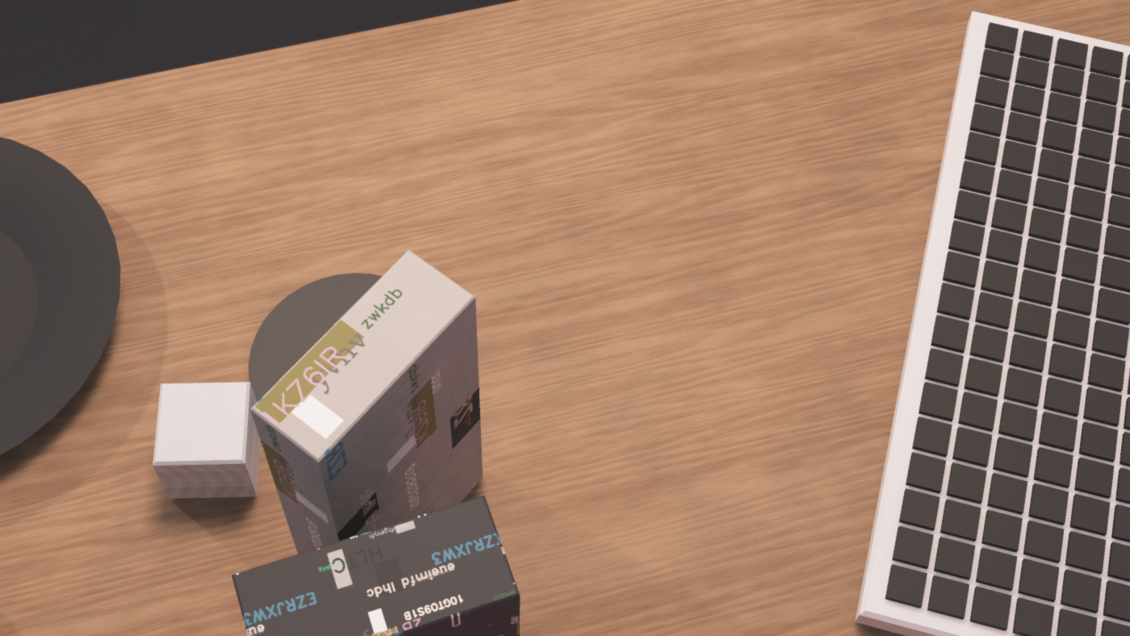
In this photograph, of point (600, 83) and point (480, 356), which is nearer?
point (480, 356)

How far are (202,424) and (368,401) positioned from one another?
16.5cm

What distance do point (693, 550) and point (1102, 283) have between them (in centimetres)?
24.8

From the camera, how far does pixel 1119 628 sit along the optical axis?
2.296 ft

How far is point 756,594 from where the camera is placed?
0.720 metres

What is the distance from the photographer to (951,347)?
766mm

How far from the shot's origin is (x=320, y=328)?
0.776 m

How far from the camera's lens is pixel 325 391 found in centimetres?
57.4

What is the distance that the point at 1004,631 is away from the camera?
0.701 metres

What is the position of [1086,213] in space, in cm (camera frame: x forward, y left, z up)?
(80.6, -26.4, 5.3)

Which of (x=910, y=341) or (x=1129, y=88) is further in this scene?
(x=1129, y=88)

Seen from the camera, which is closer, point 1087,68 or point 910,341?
point 910,341

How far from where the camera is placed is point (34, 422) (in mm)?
733

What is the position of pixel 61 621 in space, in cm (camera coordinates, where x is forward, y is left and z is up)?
(70.5, 22.3, -13.4)

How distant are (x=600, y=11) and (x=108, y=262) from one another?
11.86 inches

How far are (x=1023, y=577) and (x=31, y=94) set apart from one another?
5.145ft

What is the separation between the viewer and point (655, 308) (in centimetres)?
79.1

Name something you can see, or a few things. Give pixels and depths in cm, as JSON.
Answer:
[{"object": "block", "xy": [207, 441], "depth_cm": 70.5}, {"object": "keyboard", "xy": [1017, 357], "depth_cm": 76.4}]
